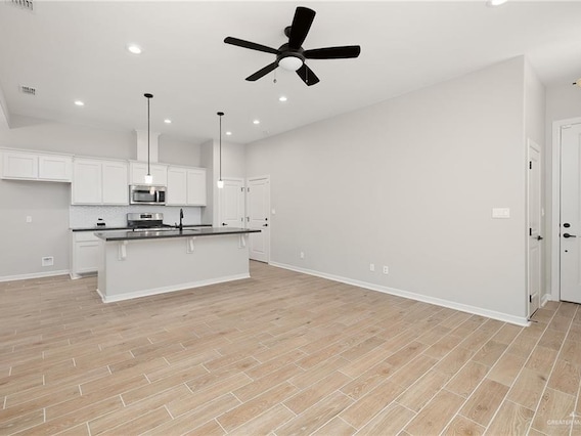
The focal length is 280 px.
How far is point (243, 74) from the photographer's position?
375 centimetres

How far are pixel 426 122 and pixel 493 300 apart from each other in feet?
8.28

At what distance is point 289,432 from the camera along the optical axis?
1.70 meters

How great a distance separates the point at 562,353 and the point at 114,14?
5184mm

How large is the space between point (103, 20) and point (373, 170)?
4001mm

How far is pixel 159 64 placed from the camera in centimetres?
345

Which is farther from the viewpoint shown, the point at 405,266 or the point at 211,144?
the point at 211,144

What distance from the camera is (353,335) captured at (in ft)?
10.0

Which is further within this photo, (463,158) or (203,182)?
(203,182)

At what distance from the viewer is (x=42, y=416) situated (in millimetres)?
1746

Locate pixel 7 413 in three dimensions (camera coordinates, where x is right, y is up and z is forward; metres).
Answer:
(-1.82, -1.26, 1.75)

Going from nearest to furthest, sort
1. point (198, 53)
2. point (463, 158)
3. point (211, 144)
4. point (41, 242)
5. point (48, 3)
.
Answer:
point (48, 3), point (198, 53), point (463, 158), point (41, 242), point (211, 144)

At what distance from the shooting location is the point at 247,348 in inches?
107

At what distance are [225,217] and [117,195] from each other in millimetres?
2498

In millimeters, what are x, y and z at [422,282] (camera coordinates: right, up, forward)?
(1921, -949, 4238)

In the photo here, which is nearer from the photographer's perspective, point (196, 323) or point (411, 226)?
point (196, 323)

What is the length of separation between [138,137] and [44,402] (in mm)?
5614

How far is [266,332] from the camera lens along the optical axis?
3.09 metres

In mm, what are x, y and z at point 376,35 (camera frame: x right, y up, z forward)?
(879, 1868, 2957)

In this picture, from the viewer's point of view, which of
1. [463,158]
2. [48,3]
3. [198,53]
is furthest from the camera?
[463,158]

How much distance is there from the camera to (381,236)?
4751 millimetres

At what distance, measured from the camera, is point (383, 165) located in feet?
15.4

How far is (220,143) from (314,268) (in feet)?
11.8
